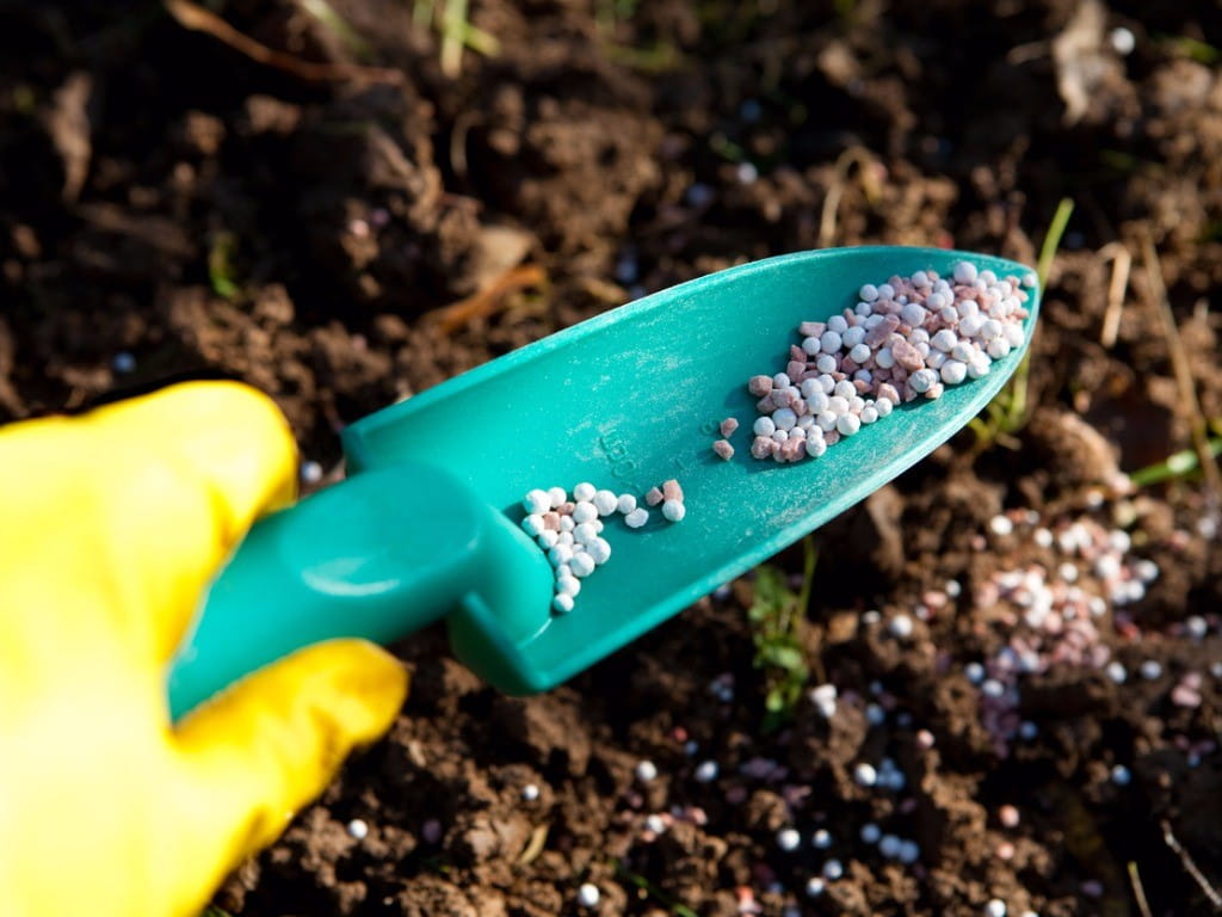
depth from camera for the small green plant at (1017, 387)
Use millimetres. Don't use digits. Five hundred forty-two millimetres
Does the trowel handle lie beyond 200 millimetres of the camera? Write 1 for yes and 0 for no. 1
In this image, is the green plastic trowel over 860 millimetres away from the camera? Write 1 for yes and 0 for no. 0
Pixel (491, 124) is how far from the camera? Use millimetres. Don't use digits. Five hundred eighty millimetres
how far away is pixel (683, 162) from the green plastic trowel at (572, 437)
Use millimetres. Don't use digits. One hundred fifty-eight millimetres
What distance separates pixel (683, 162) from the camera? Use millimetres. Don't use digits. Five hundred ninety-nine millimetres
Please estimate how far the trowel handle at (358, 574) lies from the small green plant at (1017, 387). Use millimetres. Don't use digits. Two hundred twenty millimetres
Estimate depth: pixel (1074, 448). Use millimetres. Don't use digits. Five hundred forty-three millimetres
